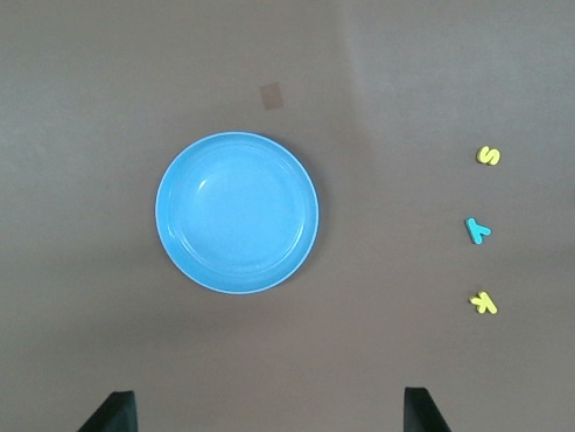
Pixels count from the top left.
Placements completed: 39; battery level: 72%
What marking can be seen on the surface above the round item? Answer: a small brownish square patch
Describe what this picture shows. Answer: A blue plate sits on a plain grey-brown surface with three small letter-shaped pieces, two yellow and one blue, to its right, and two dark gripper fingers at the bottom edge.
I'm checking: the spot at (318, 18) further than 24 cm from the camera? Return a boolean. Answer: True
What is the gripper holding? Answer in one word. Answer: nothing
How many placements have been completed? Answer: 39 placements
